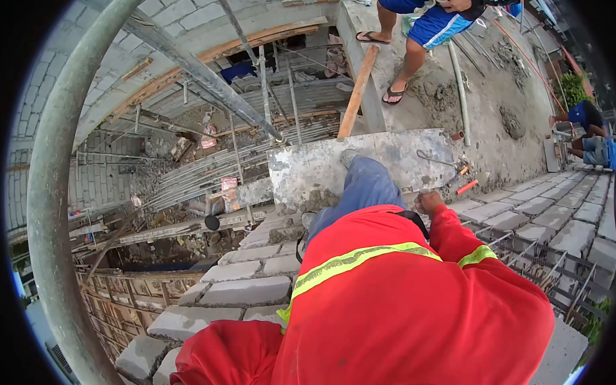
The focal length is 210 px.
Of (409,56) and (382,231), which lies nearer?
(382,231)

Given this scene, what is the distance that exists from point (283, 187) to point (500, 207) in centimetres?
138.0

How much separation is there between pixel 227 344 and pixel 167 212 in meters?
5.324

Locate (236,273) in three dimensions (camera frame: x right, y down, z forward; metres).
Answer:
(-0.358, 0.397, 0.907)

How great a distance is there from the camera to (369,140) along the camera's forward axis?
3.881ft

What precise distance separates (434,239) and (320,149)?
897mm

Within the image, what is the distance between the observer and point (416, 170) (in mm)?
1184

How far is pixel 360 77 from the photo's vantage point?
1173mm

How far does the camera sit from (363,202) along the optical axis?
0.532m

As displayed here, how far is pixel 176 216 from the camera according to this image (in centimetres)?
432.1

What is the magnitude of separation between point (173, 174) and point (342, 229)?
5288 mm

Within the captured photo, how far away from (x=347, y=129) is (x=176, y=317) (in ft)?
4.308

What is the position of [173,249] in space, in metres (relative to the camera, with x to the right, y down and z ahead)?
(-3.815, 1.572, 4.714)

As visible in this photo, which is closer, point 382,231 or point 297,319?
point 297,319

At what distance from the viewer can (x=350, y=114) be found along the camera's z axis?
1.192m

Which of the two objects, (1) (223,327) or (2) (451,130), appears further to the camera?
(2) (451,130)

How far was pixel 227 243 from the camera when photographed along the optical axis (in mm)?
5101

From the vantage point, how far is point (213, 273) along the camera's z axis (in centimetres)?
95.3

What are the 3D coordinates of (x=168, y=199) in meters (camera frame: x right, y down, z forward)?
(-3.482, 0.134, 4.220)

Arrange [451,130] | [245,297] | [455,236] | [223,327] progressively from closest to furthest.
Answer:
1. [223,327]
2. [455,236]
3. [245,297]
4. [451,130]

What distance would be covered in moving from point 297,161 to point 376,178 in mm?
693

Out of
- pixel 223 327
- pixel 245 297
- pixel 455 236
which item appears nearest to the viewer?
pixel 223 327

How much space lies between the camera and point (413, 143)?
3.855 feet
